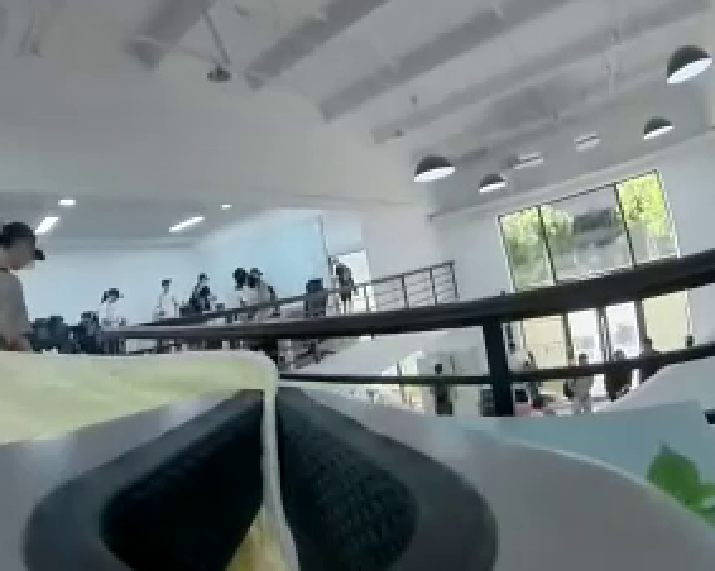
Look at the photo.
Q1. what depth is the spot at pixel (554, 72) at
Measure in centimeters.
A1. 461.9 centimeters

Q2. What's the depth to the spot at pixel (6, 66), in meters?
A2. 1.989 meters

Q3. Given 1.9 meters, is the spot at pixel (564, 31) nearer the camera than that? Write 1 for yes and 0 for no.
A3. 0

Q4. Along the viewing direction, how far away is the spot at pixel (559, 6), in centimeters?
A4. 345.0 centimeters

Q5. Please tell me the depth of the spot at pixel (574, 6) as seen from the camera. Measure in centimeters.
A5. 362.6 centimeters

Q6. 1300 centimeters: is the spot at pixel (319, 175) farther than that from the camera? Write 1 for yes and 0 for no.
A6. 0

